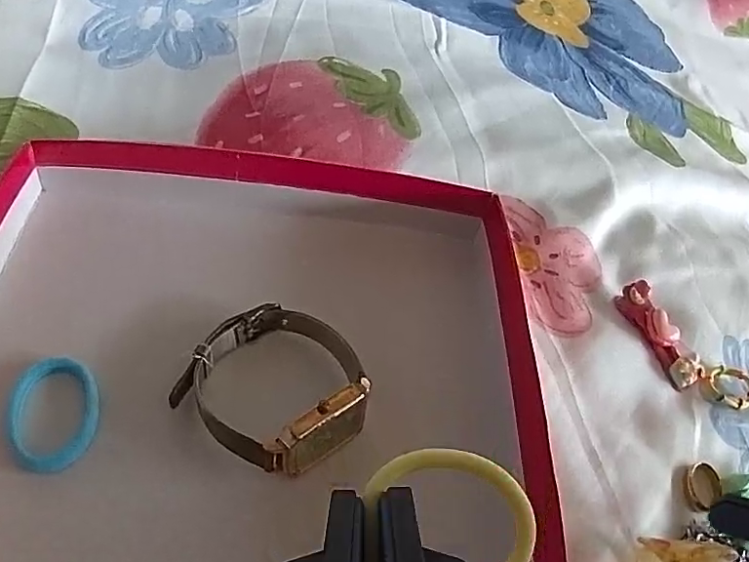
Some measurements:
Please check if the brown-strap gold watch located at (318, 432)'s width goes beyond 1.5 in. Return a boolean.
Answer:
True
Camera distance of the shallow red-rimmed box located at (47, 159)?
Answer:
9.0 in from the camera.
